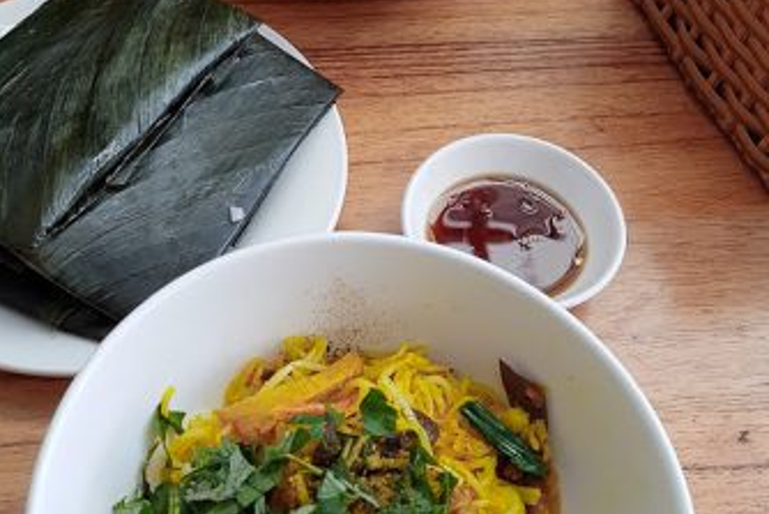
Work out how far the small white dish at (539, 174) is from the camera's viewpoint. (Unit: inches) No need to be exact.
About 25 in from the camera.
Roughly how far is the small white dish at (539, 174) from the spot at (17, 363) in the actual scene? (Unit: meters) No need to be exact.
About 0.21 m, straight-line.
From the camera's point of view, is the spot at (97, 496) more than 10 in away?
Yes.
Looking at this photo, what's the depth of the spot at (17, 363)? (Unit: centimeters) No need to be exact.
Close to 56 cm.
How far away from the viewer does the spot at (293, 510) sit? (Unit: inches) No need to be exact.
I'd say 19 in.
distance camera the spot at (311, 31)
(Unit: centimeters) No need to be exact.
Somewhere near 70 cm.
